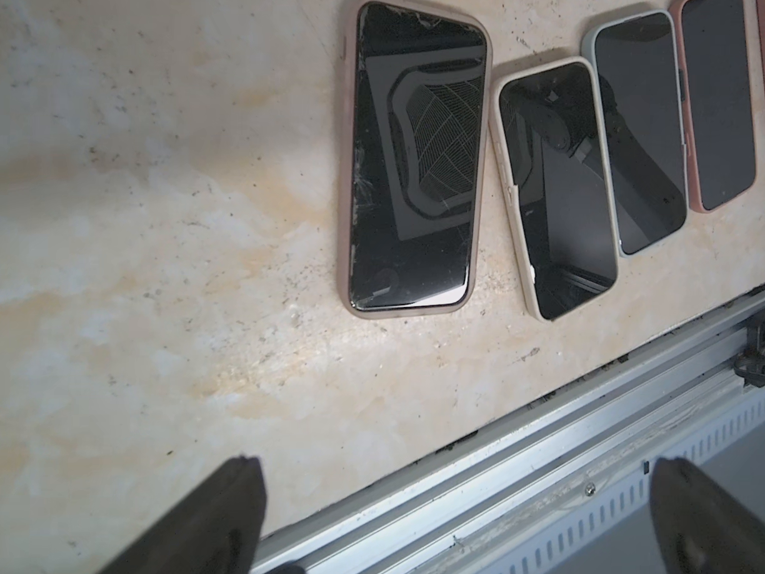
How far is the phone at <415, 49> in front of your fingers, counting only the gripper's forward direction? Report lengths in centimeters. 17cm.
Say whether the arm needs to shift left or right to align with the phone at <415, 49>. Left, judging by the image.
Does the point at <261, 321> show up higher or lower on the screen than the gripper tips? The point at <261, 321> is higher in the camera image.
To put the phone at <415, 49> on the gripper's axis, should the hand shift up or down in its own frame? Go up.
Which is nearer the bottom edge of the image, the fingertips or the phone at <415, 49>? The fingertips are closer to the bottom edge than the phone at <415, 49>.
